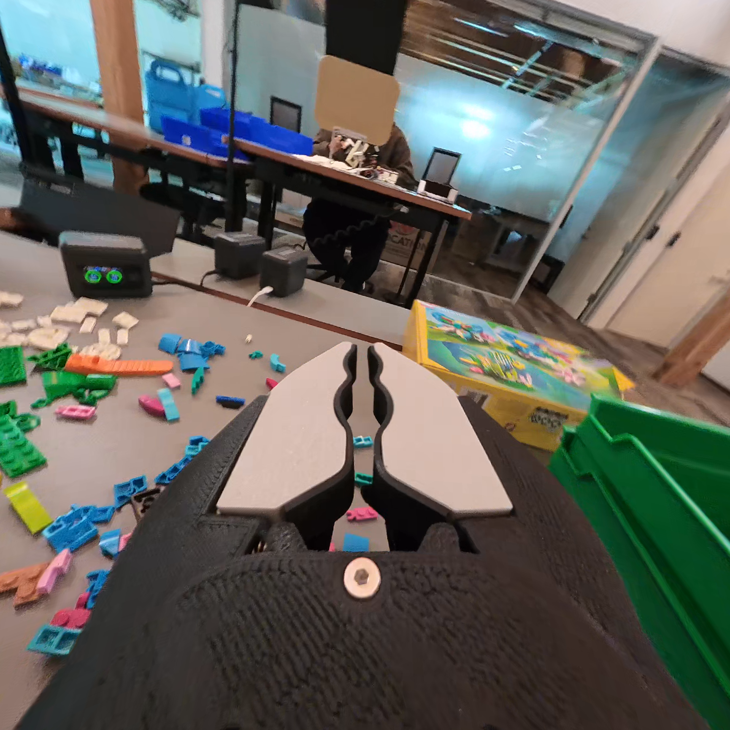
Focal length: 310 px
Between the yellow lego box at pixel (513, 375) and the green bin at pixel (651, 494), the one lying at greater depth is the yellow lego box.
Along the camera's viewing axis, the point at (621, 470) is 14.7 cm out.
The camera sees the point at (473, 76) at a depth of 286.7 cm.
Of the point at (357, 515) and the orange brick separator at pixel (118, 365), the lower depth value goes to the point at (357, 515).
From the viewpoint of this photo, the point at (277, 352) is 35.4 cm away.
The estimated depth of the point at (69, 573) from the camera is 15.1 cm.
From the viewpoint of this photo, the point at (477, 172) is 321.8 cm away.
